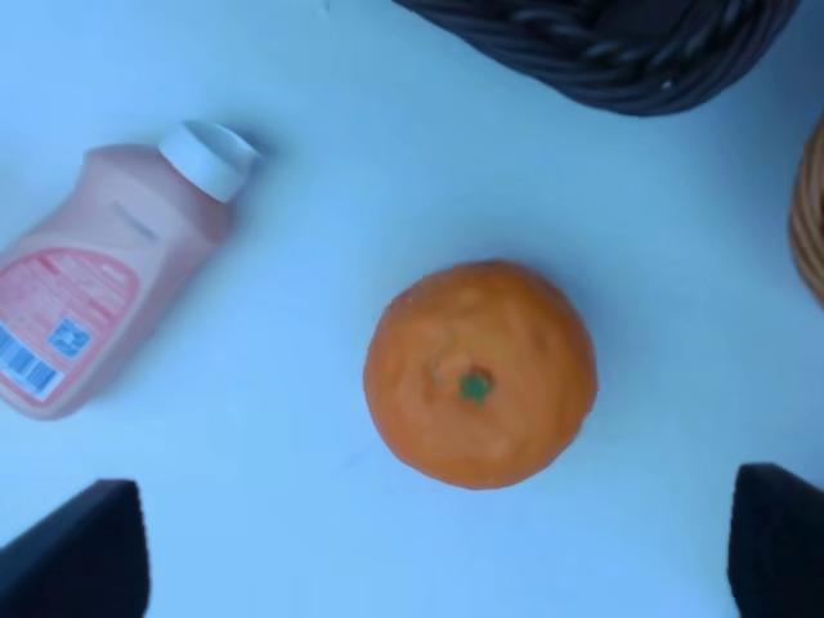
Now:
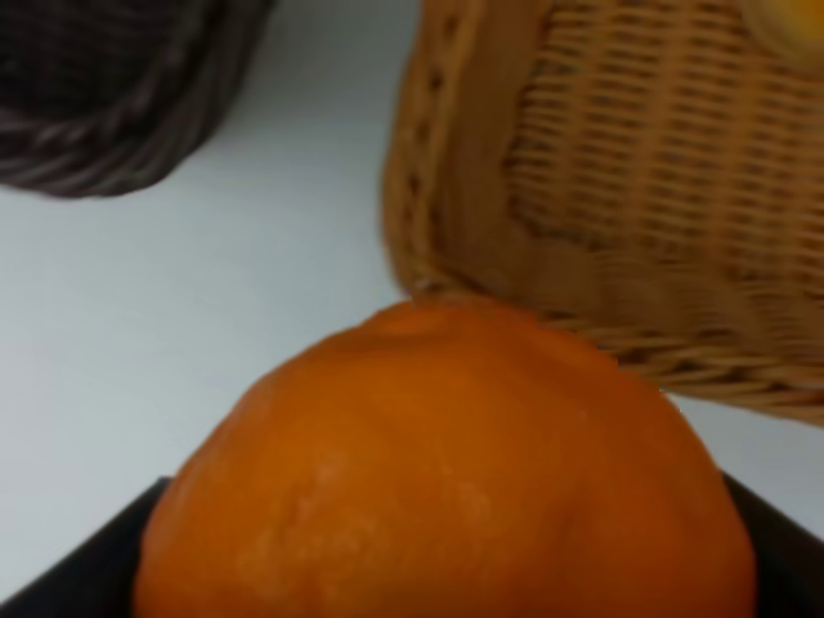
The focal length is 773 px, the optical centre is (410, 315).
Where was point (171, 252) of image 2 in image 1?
[508, 149]
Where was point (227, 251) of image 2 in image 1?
[559, 162]
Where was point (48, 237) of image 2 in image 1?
[400, 105]
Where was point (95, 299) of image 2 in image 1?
[428, 174]
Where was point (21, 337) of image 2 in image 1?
[352, 191]
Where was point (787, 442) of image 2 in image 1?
out of view
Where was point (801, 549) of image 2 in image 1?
on the gripper
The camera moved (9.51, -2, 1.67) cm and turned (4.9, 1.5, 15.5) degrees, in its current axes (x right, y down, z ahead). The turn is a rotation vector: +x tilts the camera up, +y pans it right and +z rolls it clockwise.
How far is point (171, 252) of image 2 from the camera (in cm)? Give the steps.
In image 1: (508, 149)
Lens distortion: small
Without the rotation = (508, 149) rotated by (-4.9, -1.5, -15.5) degrees = (448, 200)
Shift in x = 448 - 171 = 277 px
Pixels from centre = 448 - 410 = 38 px
Depth = (focal length * move right - pixels from centre * move ahead) / shift = (773 * 9.51 - 38 * 1.67) / 277 = (7351.23 - 63.46) / 277 = 7287.77 / 277 = 26.3 cm
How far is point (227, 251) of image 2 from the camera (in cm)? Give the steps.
In image 1: (559, 162)
Lens distortion: small
Without the rotation = (559, 162) rotated by (-4.9, -1.5, -15.5) degrees = (500, 199)
Shift in x = 500 - 227 = 273 px
Pixels from centre = 500 - 410 = 90 px
Depth = (focal length * move right - pixels from centre * move ahead) / shift = (773 * 9.51 - 90 * 1.67) / 273 = (7351.23 - 150.3) / 273 = 7200.93 / 273 = 26.4 cm
